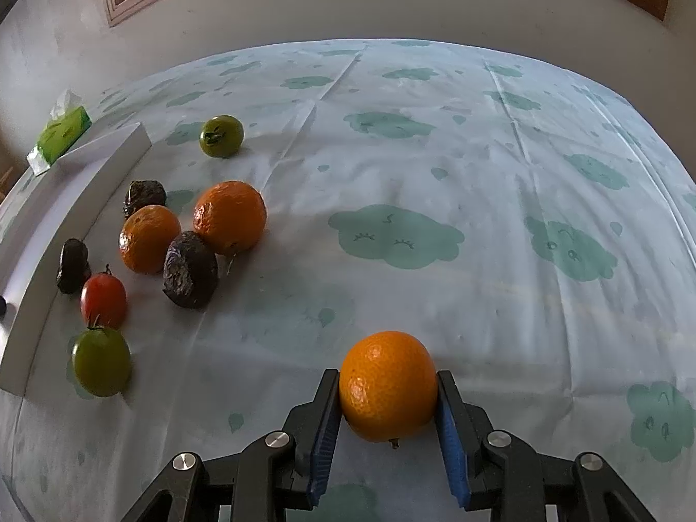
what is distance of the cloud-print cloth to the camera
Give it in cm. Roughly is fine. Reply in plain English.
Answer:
Its depth is about 20 cm.
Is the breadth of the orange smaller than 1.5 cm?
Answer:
No
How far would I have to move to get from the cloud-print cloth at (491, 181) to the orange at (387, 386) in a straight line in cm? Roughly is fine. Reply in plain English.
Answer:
About 16 cm, straight-line.
